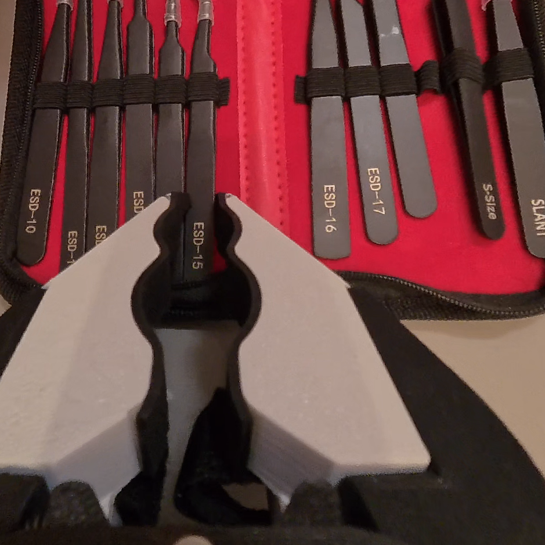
The distance between the camera and pixel (464, 366) comes out to 156 millimetres.
The distance between the camera and pixel (183, 11) comes out to 163 millimetres.
The distance between the camera and pixel (301, 518) comes out to 60 millimetres.
The distance between the camera and pixel (431, 286) comes out to 153 millimetres.
The distance between the camera and pixel (160, 453) comes out to 78 millimetres.
The distance between the camera and pixel (392, 88) comes out to 158 millimetres.
The camera sees pixel (436, 263) at a depth of 154 millimetres.
